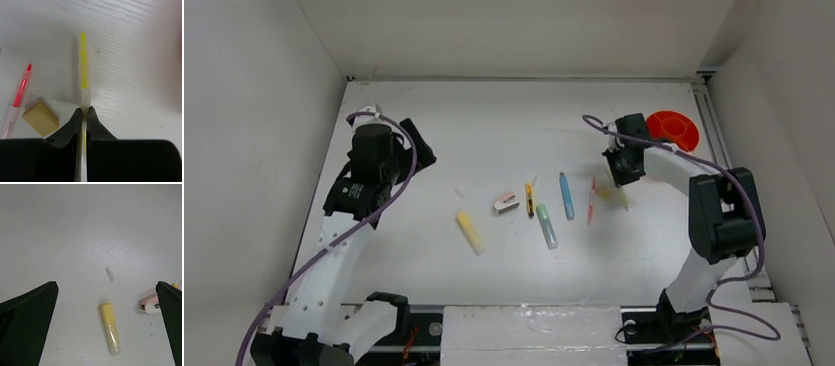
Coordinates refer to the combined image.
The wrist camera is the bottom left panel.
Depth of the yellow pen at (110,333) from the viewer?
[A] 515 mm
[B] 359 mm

[B]

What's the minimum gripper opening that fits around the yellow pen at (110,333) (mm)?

24 mm

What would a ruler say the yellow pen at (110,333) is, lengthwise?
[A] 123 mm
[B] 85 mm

[A]

